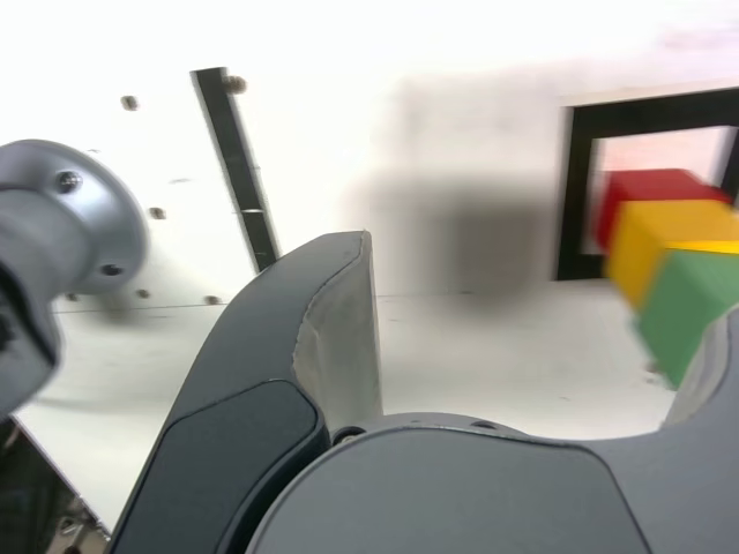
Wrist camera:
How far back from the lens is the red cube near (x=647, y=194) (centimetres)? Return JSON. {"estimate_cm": 21.5}
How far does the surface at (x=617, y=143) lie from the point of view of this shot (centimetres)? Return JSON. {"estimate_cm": 23.3}
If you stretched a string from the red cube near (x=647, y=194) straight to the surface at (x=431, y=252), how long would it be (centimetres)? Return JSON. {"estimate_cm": 11.7}
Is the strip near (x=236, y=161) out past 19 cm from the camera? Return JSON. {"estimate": true}
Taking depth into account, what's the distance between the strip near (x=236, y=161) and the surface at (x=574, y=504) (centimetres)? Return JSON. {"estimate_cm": 24.8}
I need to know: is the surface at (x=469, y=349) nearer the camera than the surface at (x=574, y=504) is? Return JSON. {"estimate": false}
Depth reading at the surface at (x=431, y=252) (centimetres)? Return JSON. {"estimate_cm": 27.9}
